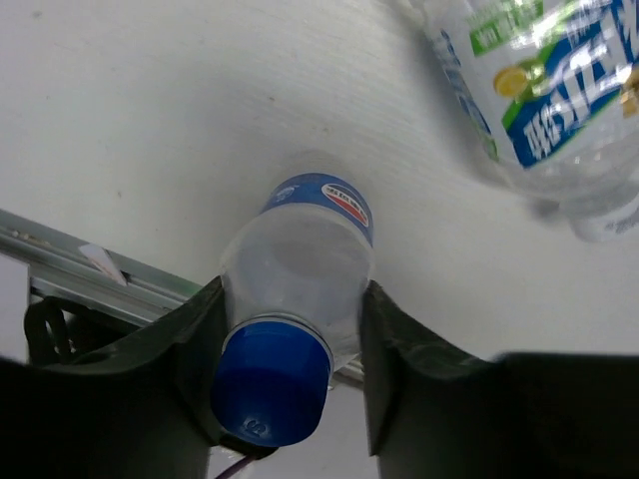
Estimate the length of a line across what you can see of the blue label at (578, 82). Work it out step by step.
Physical span ≈ 2.7 cm
Edge pixels: (545, 64), (610, 100)
Span in pixels = √((610 − 545)² + (100 − 64)²) = 74 px
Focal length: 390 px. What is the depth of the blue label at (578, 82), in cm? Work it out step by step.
Depth = focal length × physical span / span in pixels = 390 × 2.7 / 74 = 14.2 cm
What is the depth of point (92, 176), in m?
0.250
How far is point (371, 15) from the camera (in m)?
0.192
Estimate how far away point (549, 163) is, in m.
0.154
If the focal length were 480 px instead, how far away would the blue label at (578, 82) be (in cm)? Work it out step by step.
Depth = focal length × physical span / span in pixels = 480 × 2.7 / 74 = 17.5 cm
